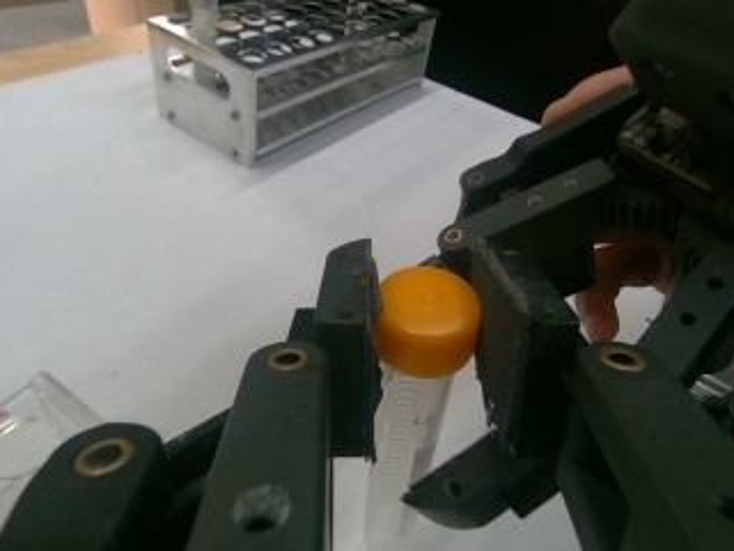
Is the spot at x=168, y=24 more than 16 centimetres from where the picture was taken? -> yes
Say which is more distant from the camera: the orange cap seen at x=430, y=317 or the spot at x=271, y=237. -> spot at x=271, y=237
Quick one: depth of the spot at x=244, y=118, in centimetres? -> 34.0
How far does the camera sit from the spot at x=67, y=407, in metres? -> 0.145
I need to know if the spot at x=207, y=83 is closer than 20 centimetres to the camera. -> no
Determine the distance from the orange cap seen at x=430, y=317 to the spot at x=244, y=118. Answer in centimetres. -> 28.7
